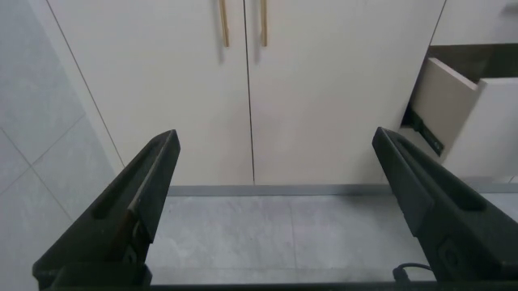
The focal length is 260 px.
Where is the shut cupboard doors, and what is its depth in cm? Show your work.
Location: (324, 89)
Endpoints: (250, 92), (410, 92)
Span in the image = 410 - 250 = 160 px
Real span ~ 41.1 cm
Distance = focal length * real span / span in the image = 260 * 41.1 / 160 = 66.8 cm
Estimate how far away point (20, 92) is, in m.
0.498
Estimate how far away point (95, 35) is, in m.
0.566
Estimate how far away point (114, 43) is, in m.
0.578
